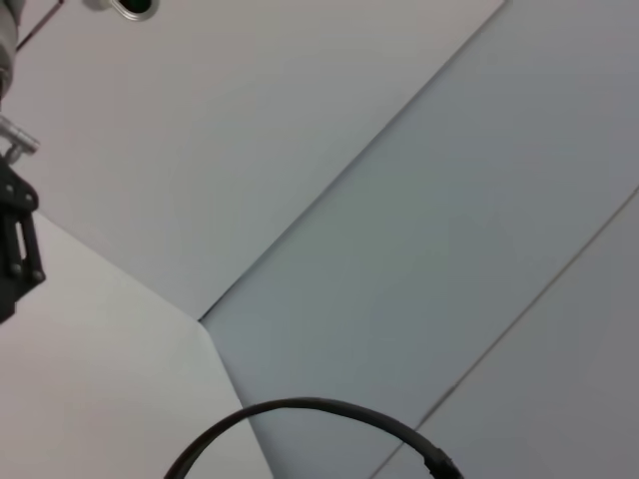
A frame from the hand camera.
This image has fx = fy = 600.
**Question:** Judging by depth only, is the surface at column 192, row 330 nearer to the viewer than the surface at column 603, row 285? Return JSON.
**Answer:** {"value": false}

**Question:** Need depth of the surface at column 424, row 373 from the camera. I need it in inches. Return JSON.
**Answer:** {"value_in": 24.7}

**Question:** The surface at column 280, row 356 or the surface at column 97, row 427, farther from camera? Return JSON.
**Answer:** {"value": "surface at column 280, row 356"}

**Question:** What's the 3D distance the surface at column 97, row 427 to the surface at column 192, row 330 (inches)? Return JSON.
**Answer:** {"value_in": 15.5}

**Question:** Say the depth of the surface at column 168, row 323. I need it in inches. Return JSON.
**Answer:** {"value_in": 31.7}

